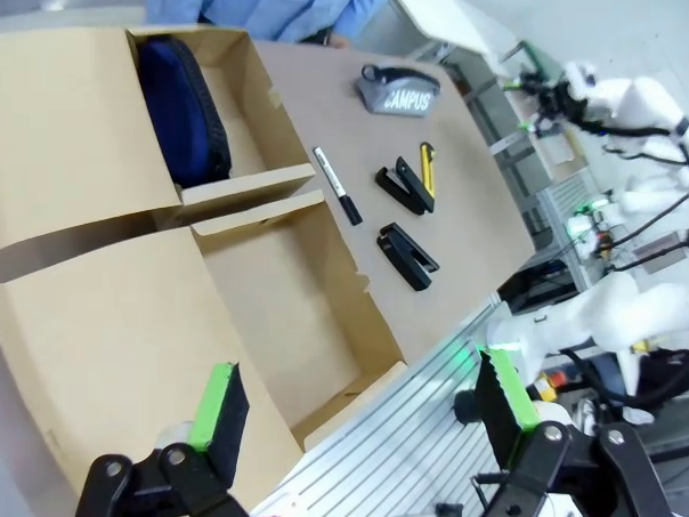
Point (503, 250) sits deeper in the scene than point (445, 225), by 13.2 cm.
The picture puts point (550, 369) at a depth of 101.9 cm.
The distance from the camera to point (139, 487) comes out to 8.2 cm.
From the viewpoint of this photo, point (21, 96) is 27.5 cm away.
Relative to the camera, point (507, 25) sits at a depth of 252.6 cm.
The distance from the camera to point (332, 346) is 53.7 cm.
